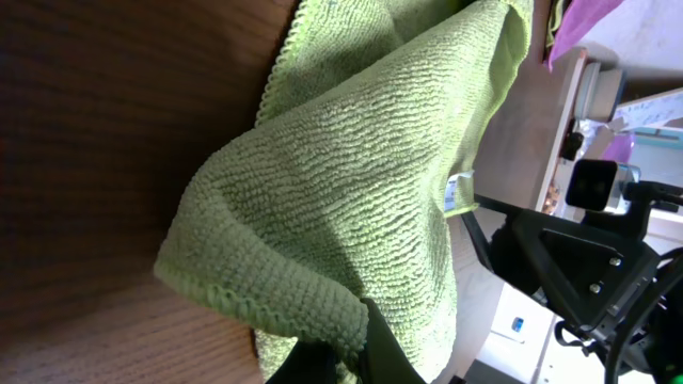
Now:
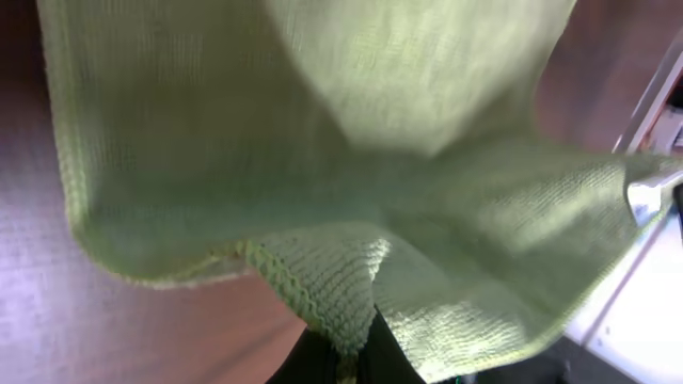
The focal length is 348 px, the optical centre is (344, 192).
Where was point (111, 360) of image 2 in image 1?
out of view
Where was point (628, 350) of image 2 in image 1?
out of view
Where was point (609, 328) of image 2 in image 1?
[550, 364]
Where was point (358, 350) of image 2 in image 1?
on the gripper
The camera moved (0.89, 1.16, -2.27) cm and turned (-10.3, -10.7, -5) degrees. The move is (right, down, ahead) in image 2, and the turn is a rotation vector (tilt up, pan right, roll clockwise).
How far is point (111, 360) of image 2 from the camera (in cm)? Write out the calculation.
In image 1: out of view, so can't triangulate
Estimated depth ≈ 12.9 cm
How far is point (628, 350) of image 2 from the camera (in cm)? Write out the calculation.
In image 1: out of view, so can't triangulate
Estimated depth ≈ 268.3 cm
